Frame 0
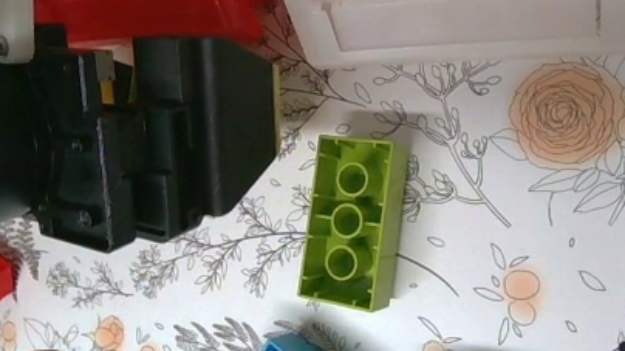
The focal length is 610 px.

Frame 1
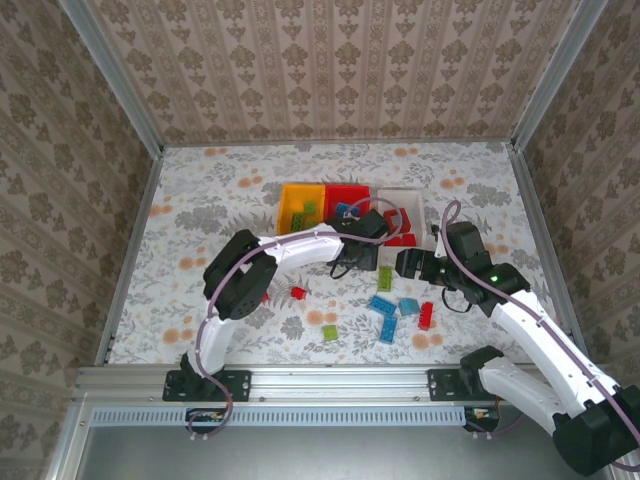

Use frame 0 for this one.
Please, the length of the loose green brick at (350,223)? About 0.064 m.
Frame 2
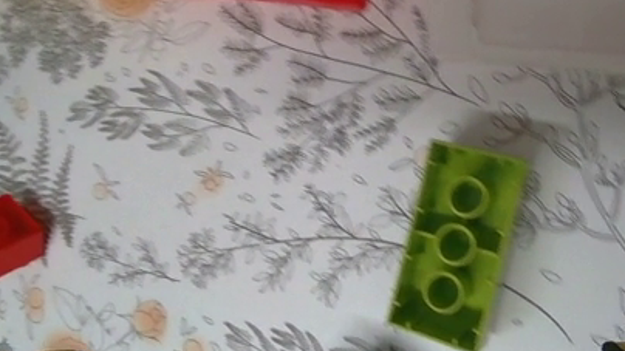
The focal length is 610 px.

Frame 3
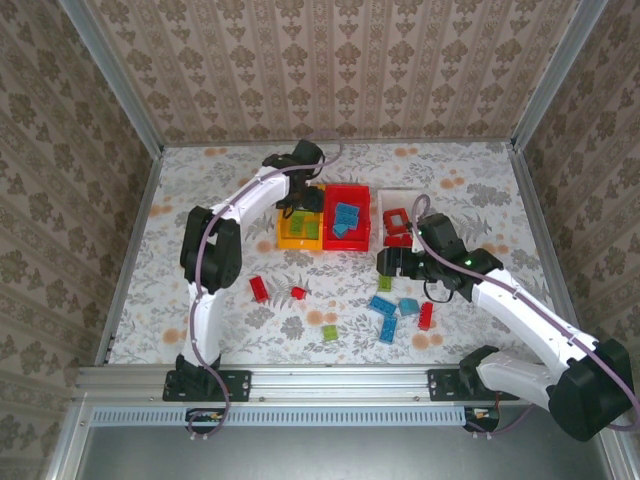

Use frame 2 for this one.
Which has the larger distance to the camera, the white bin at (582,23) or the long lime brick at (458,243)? The long lime brick is the more distant one.
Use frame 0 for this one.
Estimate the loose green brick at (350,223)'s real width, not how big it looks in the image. I'd put it at 0.036 m.
